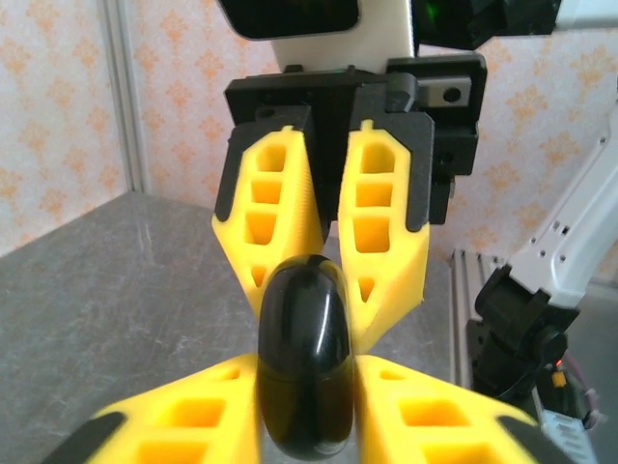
**Question:** Report the depth value at the spot at <491, 148>. Report lengths in m. Tell me briefly.
**Answer:** The range from the camera to the spot at <491, 148> is 0.642 meters.

**Question:** Report the depth value at the spot at <45, 293>. Report lengths in m. Tell me briefly.
**Answer:** The range from the camera to the spot at <45, 293> is 0.542 meters.

**Question:** Report the depth value at the spot at <426, 414>. Report lengths in m. Tell me briefly.
**Answer:** The range from the camera to the spot at <426, 414> is 0.069 meters.

**Question:** Report the depth value at the spot at <261, 123>. Report lengths in m. Tell me briefly.
**Answer:** The range from the camera to the spot at <261, 123> is 0.131 meters.

**Question:** Report the depth value at the spot at <509, 55>. Report lengths in m. Tell me briefly.
**Answer:** The range from the camera to the spot at <509, 55> is 0.579 meters.

**Question:** Report the depth value at the spot at <147, 190>. Report lengths in m. Tell me briefly.
**Answer:** The range from the camera to the spot at <147, 190> is 0.906 meters.

**Question:** I'd like the distance from the camera to the spot at <587, 129>. Report lengths in m. Tell me briefly.
**Answer:** Relative to the camera, the spot at <587, 129> sits at a depth of 0.590 meters.

